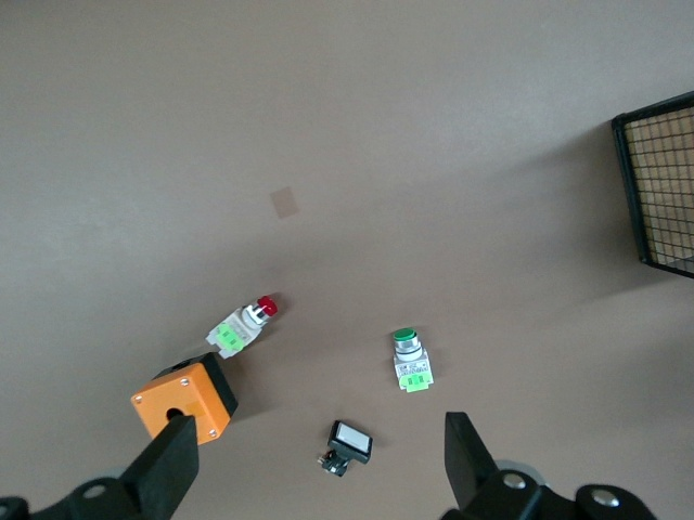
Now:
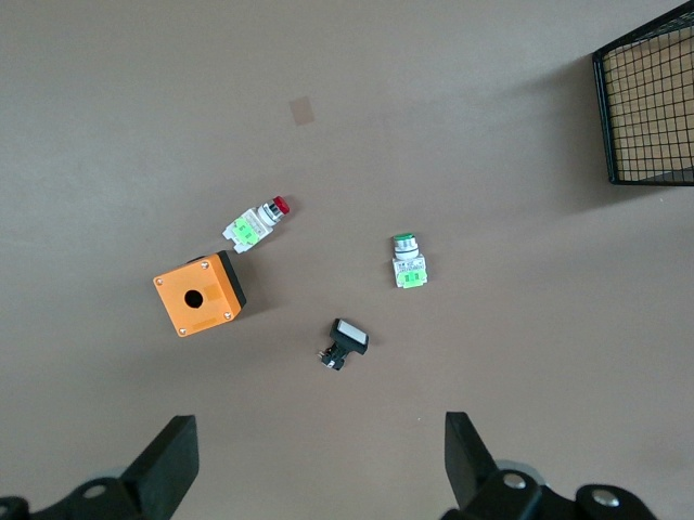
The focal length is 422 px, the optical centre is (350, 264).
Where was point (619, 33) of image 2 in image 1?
[644, 99]
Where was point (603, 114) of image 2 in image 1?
[628, 187]
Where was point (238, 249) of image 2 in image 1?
[223, 355]
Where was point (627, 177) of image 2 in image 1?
[661, 259]
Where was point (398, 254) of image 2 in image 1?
[399, 354]
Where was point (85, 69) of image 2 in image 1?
[54, 173]
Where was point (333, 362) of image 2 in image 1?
[334, 469]
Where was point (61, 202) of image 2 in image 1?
[38, 308]
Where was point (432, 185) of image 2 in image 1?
[433, 275]
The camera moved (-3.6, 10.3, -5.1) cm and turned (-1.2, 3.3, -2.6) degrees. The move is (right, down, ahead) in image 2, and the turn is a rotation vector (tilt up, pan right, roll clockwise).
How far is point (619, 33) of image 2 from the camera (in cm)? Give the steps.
Same point in image 1: (644, 99)
Lens distortion: small
Without the rotation = (644, 99) rotated by (1.2, -3.3, 2.6) degrees = (618, 108)
Shift in y = 108 - 33 = 75 px
Pixels from centre = 108 - 264 = -156 px
Depth = (focal length · move down - pixels from centre · move ahead) / shift = (422 · 10.3 - (-156) · (-5.1)) / 75 = (4346.6 - 795.6) / 75 = 3551 / 75 = 47.3 cm
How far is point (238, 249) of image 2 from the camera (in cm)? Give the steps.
Same point in image 1: (223, 355)
Lens distortion: small
Without the rotation = (223, 355) rotated by (1.2, -3.3, 2.6) degrees = (193, 341)
Shift in y = 341 - 249 = 92 px
Pixels from centre = 341 - 264 = 77 px
Depth = (focal length · move down - pixels from centre · move ahead) / shift = (422 · 10.3 - 77 · (-5.1)) / 92 = (4346.6 - (-392.7)) / 92 = 4739.3 / 92 = 51.5 cm
